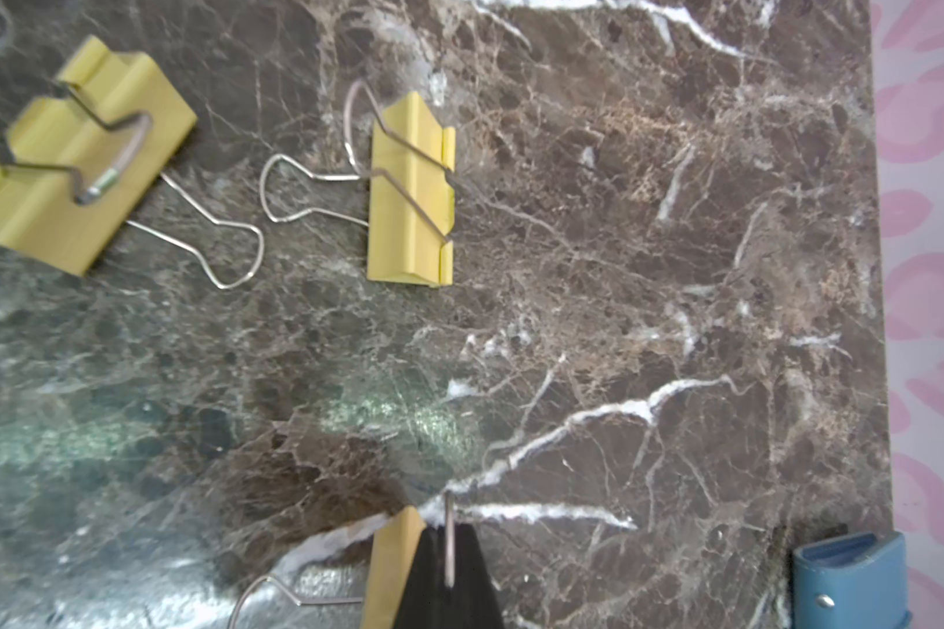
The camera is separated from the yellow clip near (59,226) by 8.9 cm.
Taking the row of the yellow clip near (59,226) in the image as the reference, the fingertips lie below it.
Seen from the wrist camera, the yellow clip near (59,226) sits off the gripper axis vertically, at 6.7 cm up.
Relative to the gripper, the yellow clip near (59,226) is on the left.
